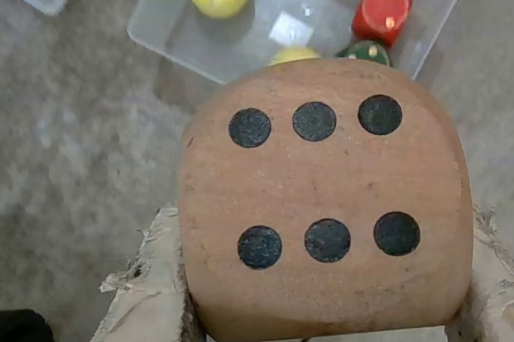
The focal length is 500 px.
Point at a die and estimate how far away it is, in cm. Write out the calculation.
Location: (377, 23)
Opposite edges: (359, 2), (406, 21)
Apparent size = sqrt((406 - 359)^2 + (21 - 2)^2) = 51 px
True size: about 4.8 cm
Distance = focal length * true size / apparent size = 500 * 4.8 / 51 = 47.1 cm
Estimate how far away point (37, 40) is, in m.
0.55
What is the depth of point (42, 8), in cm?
54.0
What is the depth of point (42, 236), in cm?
57.0
